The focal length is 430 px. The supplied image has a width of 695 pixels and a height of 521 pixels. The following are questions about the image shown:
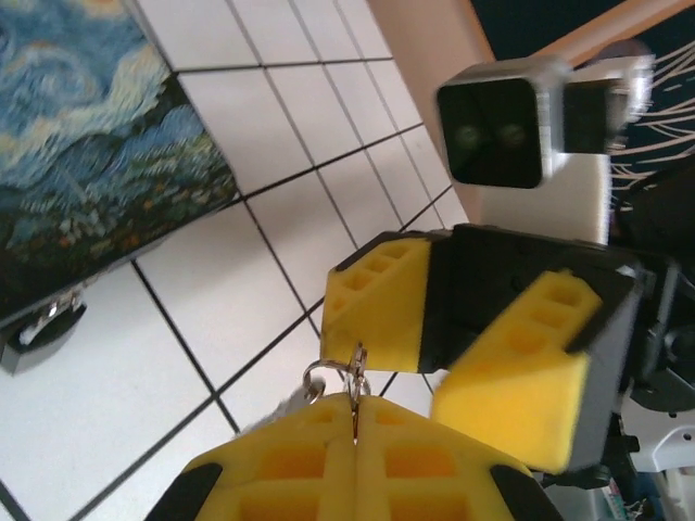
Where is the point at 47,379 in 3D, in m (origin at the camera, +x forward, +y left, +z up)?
(0.194, 0.136, -0.053)

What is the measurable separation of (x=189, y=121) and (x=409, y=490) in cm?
19.0

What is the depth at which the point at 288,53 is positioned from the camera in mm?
416

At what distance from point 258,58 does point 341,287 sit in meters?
0.30

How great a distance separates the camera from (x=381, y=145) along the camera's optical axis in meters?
0.51

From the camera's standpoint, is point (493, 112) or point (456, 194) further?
point (456, 194)

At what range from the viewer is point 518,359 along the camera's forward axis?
4.31 inches

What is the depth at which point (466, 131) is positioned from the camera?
16.2 centimetres

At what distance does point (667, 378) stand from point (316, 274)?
0.786ft

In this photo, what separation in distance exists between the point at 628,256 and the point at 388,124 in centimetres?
43.3

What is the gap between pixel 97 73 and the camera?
0.17 m

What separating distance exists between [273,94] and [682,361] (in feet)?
1.16

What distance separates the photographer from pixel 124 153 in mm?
170

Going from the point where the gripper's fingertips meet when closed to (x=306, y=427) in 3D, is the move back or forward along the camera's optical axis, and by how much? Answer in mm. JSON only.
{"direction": "back", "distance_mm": 17}

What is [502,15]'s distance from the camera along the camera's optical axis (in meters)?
0.58

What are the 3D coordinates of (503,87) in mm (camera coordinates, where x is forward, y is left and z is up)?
(143, -53, 59)

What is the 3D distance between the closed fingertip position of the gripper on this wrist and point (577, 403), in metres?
0.06

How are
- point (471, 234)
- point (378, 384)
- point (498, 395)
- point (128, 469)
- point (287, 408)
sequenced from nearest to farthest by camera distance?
point (498, 395) → point (471, 234) → point (128, 469) → point (287, 408) → point (378, 384)

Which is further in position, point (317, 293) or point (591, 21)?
point (591, 21)

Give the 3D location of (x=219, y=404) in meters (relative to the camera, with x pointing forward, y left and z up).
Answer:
(0.255, 0.075, -0.084)

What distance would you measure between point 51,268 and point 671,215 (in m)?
0.25

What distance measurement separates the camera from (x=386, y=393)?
377 mm

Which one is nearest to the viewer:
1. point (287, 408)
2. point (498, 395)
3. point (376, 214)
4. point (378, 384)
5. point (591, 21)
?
point (498, 395)

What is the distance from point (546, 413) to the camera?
107 millimetres

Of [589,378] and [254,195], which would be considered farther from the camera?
[254,195]

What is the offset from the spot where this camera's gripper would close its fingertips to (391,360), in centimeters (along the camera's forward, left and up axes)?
(6.9, -1.6, -0.3)

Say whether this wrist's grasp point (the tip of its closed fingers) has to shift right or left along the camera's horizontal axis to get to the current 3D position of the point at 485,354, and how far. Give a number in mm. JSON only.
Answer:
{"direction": "right", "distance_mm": 36}
